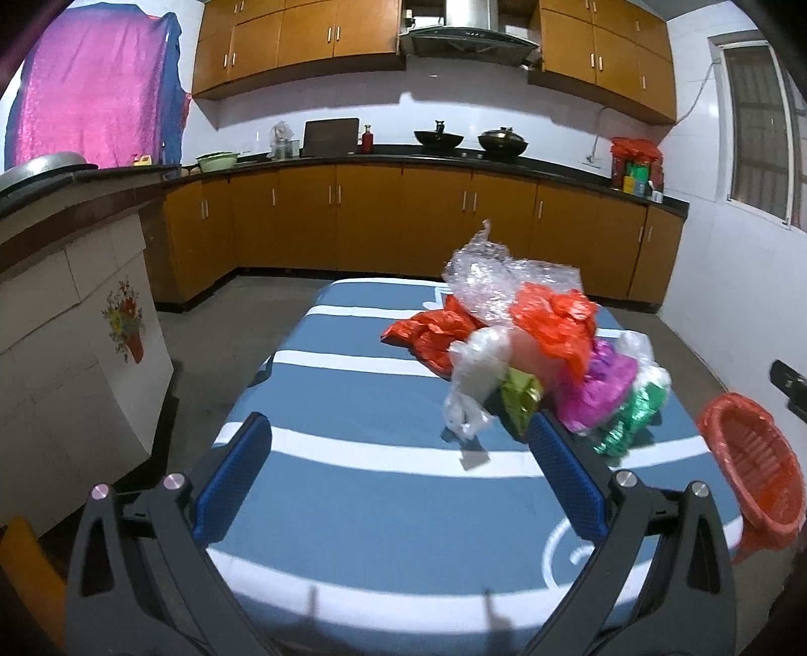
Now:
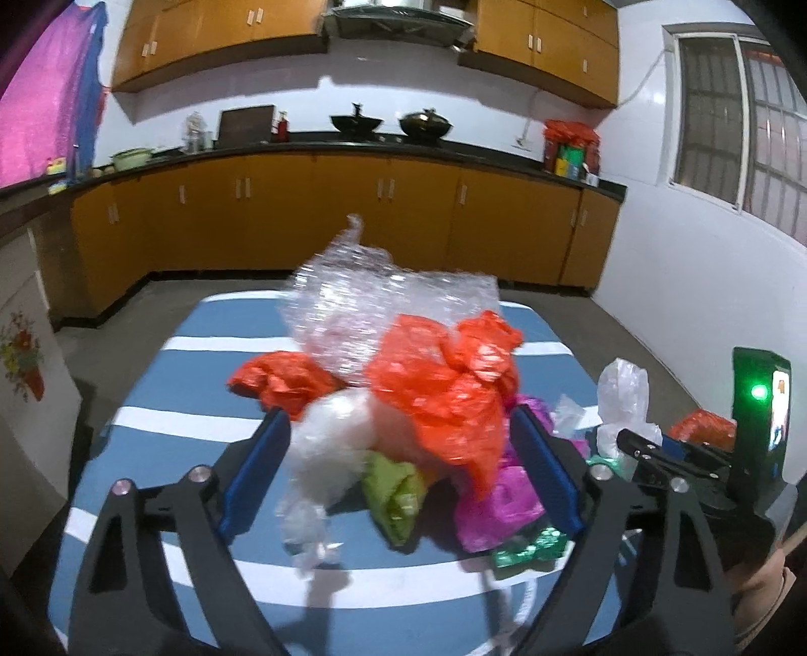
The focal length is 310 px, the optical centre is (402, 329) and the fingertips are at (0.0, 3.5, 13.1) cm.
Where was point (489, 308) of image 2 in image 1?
[575, 288]
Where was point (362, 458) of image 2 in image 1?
[504, 368]
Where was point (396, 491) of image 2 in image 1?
[526, 387]
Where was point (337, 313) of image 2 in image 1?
[481, 283]
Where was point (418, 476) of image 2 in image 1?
[538, 381]
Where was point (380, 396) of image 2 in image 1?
[519, 324]
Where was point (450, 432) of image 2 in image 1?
[560, 345]
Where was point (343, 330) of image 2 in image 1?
[485, 293]
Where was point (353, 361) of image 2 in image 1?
[493, 313]
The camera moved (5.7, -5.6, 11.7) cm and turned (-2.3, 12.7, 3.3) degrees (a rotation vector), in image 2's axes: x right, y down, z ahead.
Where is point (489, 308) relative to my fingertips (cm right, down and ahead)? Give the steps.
Match in image 1: (575, 288)
Lens distortion: too large to triangulate
Depth by eye ≈ 27.0 cm
Right of the camera ≈ 7.8 cm
Down from the camera ≈ -1.9 cm
Offset = (right, down, depth) - fingertips = (7.8, -1.9, 27.0) - (0.0, 3.5, 13.1) = (7.8, -5.4, 13.9) cm
Between the fingers? no
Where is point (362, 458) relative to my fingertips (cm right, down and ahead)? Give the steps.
Match in image 1: (504, 368)
Lens distortion: small
With the camera's turn undone = (504, 368) rotated by (2.3, -12.7, -3.3) degrees = (433, 350)
Shift in y = 350 - 458 = -108 px
Pixels from centre = 350 - 329 = 21 px
Depth = (focal length * move down - pixels from centre * move ahead) / shift = (310 * (-5.6) - 21 * 11.7) / (-108) = (-1736 - 245.7) / (-108) = -1981.7 / (-108) = 18.3 cm
Right of the camera ≈ -2.5 cm
Down from the camera ≈ 8.2 cm
Offset = (right, down, depth) - fingertips = (-2.5, 8.2, 18.3) - (0.0, 3.5, 13.1) = (-2.5, 4.7, 5.2) cm
Between the fingers? no
